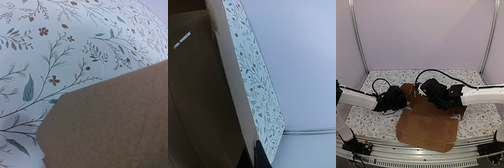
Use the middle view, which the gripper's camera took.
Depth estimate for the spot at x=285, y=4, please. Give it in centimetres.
About 40.8 centimetres.

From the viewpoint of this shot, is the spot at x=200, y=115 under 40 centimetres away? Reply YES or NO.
YES.

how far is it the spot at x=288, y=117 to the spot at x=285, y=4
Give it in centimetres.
About 61.0 centimetres.

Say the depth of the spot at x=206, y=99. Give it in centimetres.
About 16.3 centimetres.

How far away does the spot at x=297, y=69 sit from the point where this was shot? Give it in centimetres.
About 52.9 centimetres.

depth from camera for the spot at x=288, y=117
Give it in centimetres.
About 69.0 centimetres.

